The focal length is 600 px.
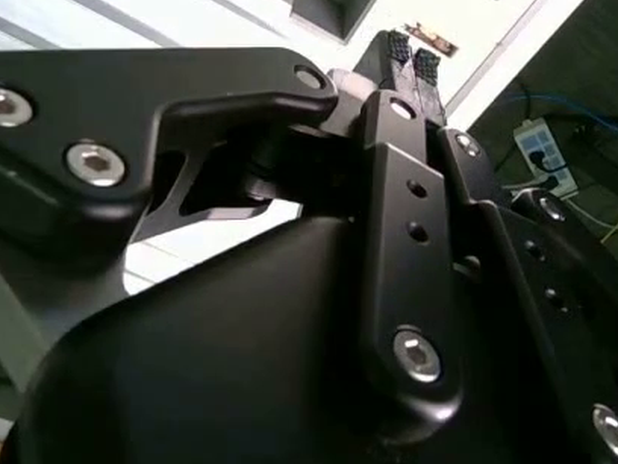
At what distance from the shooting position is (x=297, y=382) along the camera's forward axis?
7.0 centimetres

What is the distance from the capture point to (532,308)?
9.0cm

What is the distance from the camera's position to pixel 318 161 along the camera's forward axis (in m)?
0.119

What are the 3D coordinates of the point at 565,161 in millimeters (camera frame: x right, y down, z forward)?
(576, -158, 1309)

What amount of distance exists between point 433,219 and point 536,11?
255 millimetres

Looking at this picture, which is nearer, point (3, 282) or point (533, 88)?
point (3, 282)

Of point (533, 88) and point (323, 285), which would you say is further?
point (533, 88)

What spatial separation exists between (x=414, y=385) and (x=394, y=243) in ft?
0.079

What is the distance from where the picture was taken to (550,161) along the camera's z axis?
1.312 meters

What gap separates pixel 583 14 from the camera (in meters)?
1.069

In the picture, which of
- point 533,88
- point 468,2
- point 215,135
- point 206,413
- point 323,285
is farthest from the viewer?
point 533,88

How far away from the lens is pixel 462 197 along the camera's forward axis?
0.118 m

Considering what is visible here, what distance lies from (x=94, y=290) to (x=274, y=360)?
0.080 feet

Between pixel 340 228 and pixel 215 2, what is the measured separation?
259 mm

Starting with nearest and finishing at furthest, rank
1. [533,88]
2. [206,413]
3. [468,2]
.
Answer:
[206,413]
[468,2]
[533,88]

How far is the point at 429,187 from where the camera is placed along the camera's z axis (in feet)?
0.341

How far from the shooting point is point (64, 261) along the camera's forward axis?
76 mm

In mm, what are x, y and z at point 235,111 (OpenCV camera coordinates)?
(-12, -20, 102)

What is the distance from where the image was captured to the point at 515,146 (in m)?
1.291

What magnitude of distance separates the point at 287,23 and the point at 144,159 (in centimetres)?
26.4

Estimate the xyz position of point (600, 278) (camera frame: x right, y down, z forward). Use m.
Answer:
(0.055, 0.009, 0.111)

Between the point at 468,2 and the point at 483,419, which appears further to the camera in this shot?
the point at 468,2

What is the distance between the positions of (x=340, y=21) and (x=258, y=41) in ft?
0.191
